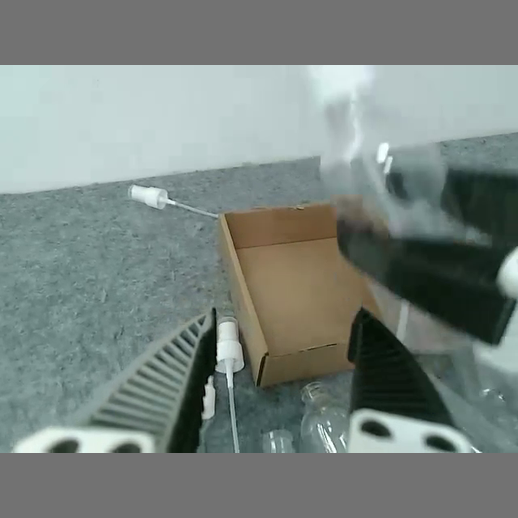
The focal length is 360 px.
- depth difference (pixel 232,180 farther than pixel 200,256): 5 in.
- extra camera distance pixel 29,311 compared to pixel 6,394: 2 in.
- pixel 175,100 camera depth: 21 in.
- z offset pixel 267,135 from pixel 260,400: 12 in.
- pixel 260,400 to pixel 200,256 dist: 8 in.
